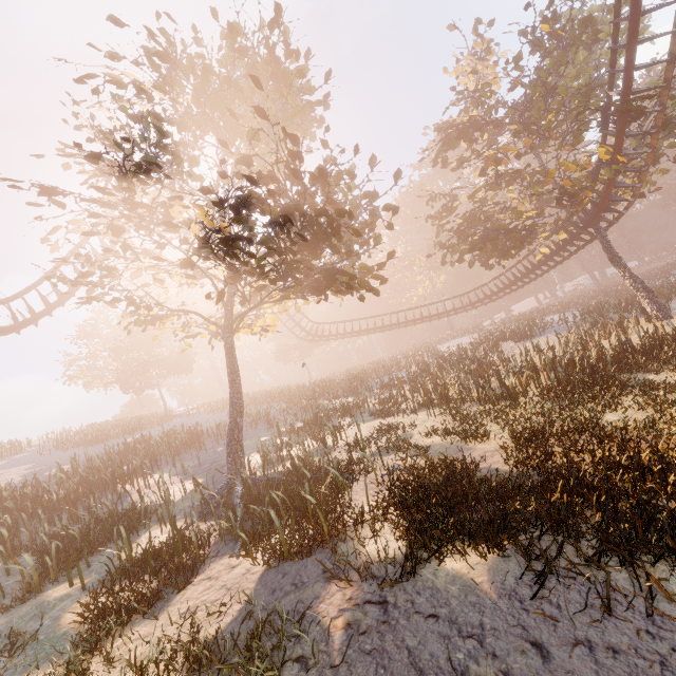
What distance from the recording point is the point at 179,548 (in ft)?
24.6

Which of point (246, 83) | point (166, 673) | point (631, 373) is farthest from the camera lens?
point (631, 373)

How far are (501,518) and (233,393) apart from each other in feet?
28.7

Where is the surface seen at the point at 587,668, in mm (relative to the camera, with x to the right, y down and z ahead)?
(2396, 3166, 3242)

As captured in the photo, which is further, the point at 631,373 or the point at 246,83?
the point at 631,373

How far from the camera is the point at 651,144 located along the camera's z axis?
624 inches

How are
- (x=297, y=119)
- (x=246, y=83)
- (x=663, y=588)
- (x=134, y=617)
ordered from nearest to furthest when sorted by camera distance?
(x=663, y=588), (x=134, y=617), (x=246, y=83), (x=297, y=119)

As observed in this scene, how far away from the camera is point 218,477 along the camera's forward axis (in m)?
13.3

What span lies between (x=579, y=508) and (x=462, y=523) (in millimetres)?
1843

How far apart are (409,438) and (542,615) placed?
24.5 feet

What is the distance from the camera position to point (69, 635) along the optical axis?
6.25 metres

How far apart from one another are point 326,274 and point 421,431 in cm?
686

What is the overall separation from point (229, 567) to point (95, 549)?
509cm

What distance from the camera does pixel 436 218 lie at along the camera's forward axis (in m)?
25.1

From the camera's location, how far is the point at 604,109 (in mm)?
15117

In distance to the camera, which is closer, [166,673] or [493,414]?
[166,673]

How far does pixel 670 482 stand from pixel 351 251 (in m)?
8.61

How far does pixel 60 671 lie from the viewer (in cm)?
540

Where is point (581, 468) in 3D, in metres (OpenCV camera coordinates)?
(4.63, 2.48, 6.43)

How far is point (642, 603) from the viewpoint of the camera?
3.70 m

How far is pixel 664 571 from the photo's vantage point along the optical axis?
3988 millimetres

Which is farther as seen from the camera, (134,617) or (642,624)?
(134,617)

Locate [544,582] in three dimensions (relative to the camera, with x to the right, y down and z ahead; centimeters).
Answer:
(251, 297, 410)
